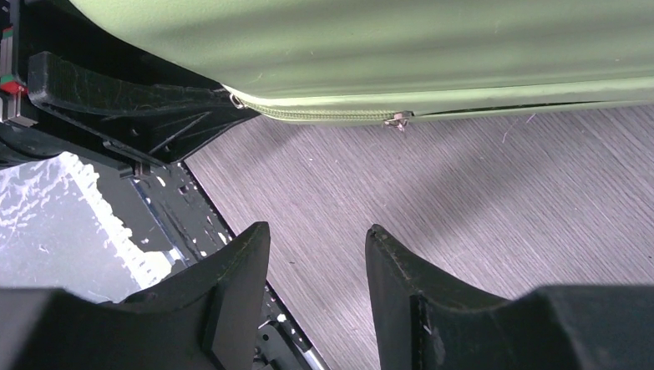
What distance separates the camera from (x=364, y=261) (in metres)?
0.32

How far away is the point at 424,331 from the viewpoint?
0.06 m

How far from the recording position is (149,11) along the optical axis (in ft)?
0.31

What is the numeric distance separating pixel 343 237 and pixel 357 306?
63mm

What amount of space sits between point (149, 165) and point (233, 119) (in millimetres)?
65

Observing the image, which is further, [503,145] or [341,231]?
[341,231]

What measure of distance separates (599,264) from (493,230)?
7.5 cm

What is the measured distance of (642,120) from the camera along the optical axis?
0.823 ft

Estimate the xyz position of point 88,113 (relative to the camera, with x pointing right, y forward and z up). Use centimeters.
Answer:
(-12.1, 18.0, 3.6)

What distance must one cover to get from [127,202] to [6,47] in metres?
0.26

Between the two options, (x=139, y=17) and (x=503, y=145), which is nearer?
(x=139, y=17)

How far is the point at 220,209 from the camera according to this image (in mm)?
357

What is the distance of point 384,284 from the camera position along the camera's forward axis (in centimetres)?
10.2

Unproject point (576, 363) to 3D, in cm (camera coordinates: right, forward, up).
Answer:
(2.2, 3.2, -1.6)

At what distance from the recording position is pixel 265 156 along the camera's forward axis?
339mm

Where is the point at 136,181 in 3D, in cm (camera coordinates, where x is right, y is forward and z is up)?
(-20.5, 38.5, 0.4)

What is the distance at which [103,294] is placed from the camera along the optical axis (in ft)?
1.33

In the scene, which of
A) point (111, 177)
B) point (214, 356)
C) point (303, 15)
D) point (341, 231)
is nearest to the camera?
point (214, 356)

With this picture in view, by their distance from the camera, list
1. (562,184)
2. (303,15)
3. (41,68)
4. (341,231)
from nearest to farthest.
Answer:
(303,15) < (41,68) < (562,184) < (341,231)

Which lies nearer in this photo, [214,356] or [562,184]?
[214,356]

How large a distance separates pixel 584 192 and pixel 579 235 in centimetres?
3.2

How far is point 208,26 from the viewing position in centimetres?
10.0
